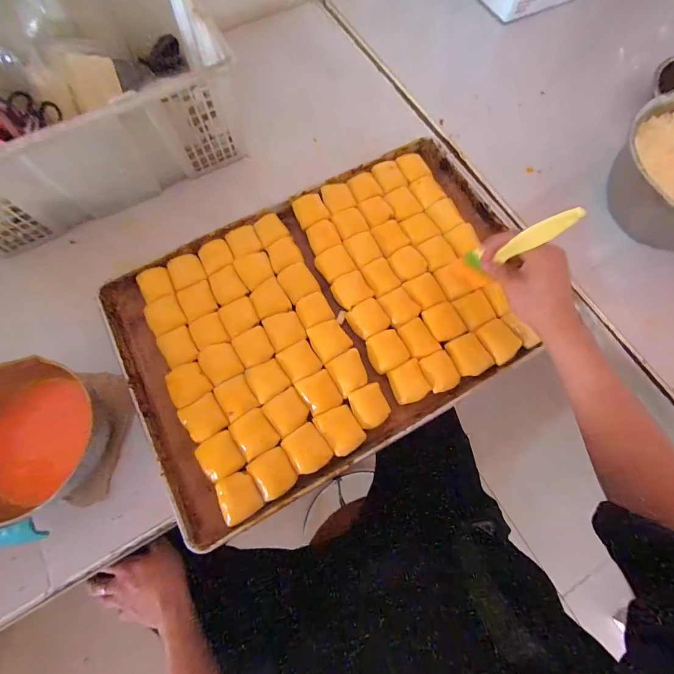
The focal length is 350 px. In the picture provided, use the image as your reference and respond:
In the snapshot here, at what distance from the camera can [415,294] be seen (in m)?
0.51

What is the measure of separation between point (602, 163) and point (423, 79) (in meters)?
0.37

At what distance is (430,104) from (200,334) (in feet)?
2.05

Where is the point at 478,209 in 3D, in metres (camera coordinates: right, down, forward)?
(0.231, -0.208, 0.564)

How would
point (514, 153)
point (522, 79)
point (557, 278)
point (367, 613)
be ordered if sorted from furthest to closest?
1. point (522, 79)
2. point (514, 153)
3. point (367, 613)
4. point (557, 278)

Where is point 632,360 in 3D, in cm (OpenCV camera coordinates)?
(43.2, 3.4, 50.6)

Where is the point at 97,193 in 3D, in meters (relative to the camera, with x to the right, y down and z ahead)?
(-0.388, -0.232, 0.559)

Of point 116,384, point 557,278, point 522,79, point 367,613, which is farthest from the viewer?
point 522,79

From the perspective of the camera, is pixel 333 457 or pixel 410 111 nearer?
pixel 333 457

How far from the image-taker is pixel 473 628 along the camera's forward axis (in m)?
0.39

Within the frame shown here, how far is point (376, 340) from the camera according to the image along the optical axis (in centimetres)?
49.0

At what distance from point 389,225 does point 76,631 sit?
5.191 ft

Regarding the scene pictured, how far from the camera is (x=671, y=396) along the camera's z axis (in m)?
0.48

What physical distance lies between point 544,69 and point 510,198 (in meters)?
0.61

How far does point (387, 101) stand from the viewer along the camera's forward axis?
2.238 feet

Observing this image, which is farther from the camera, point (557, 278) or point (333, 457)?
point (333, 457)

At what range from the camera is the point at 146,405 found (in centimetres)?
46.6

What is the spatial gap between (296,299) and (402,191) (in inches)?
9.97

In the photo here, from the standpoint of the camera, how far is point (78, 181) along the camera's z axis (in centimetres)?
52.6

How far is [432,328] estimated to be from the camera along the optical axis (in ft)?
1.61

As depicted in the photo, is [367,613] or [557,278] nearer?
[557,278]

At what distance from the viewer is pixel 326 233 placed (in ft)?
1.79

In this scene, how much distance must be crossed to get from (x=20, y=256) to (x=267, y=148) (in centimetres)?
45.1
